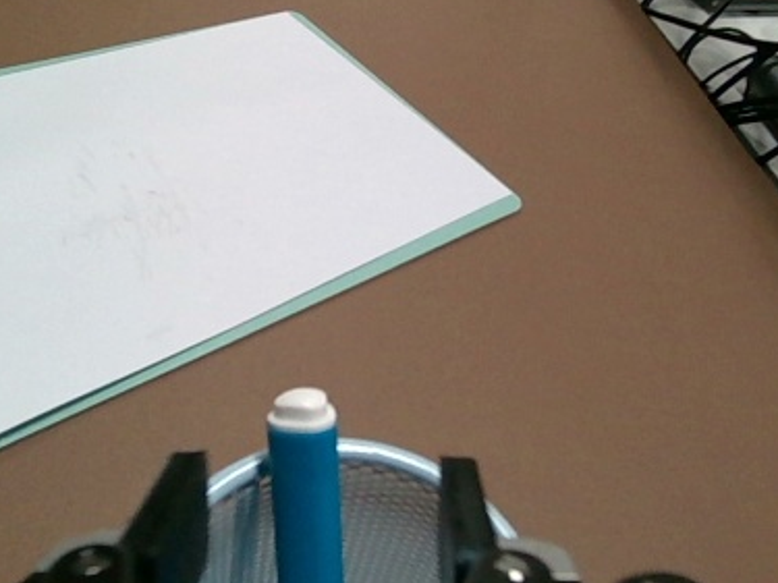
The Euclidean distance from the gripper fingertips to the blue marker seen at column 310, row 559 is 1 centimeter.
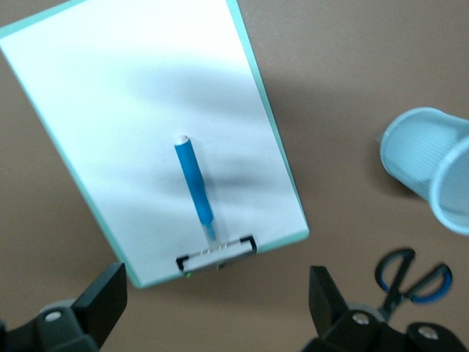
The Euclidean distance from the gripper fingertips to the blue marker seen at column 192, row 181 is 17 centimeters.
